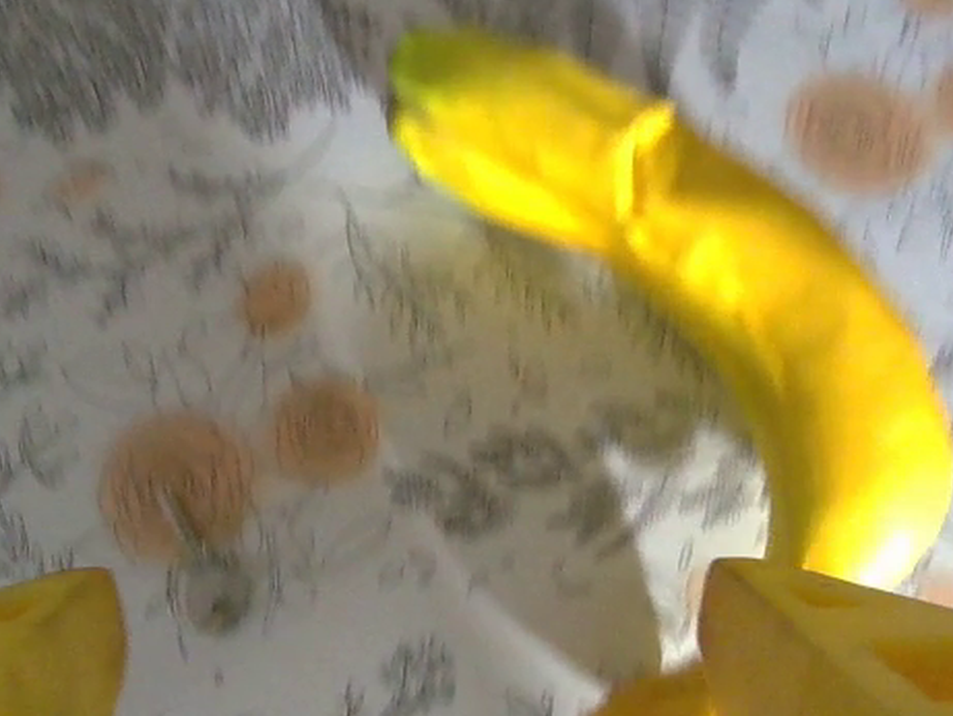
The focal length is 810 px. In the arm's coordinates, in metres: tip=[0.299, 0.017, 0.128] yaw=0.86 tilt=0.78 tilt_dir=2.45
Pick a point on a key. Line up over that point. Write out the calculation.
Key: pixel (216, 572)
Going straight down, the gripper lands at: (418, 594)
Gap right in the image ≈ -0.051 m
Gap up in the image ≈ 0.007 m
Image right, in the arm's axes = (cos(yaw), sin(yaw)) = (cos(0.86), sin(0.86)) = (0.652, 0.758)
Image up, in the arm's axes = (-sin(yaw), cos(yaw)) = (-0.758, 0.652)
Move = gap right × image right + gap up × image up = -0.051 × (0.652, 0.758) + 0.007 × (-0.758, 0.652) = (-0.039, -0.034) m
Target = tip + move = (0.299, 0.017) + (-0.039, -0.034) = (0.260, -0.017) m
Distance to move = √((-0.039)² + (-0.034)²) = 0.052 m
Lined up to begin with (within 0.02 m)? 0.052 ≥ 0.02, so no
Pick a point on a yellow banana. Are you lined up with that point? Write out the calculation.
Yellow banana: pixel (728, 299)
Going straight down, the gripper lands at: (418, 594)
Gap right in the image ≈ 0.065 m
Gap up in the image ≈ 0.056 m
Image right, in the arm's axes = (cos(yaw), sin(yaw)) = (cos(0.86), sin(0.86)) = (0.652, 0.758)
Image up, in the arm's axes = (-sin(yaw), cos(yaw)) = (-0.758, 0.652)
Move = gap right × image right + gap up × image up = 0.065 × (0.652, 0.758) + 0.056 × (-0.758, 0.652) = (0.000, 0.086) m
Target = tip + move = (0.299, 0.017) + (0.000, 0.086) = (0.299, 0.103) m
Distance to move = √(0.000² + 0.086²) = 0.086 m
Lined up (within 0.02 m)? 0.086 ≥ 0.02, so no
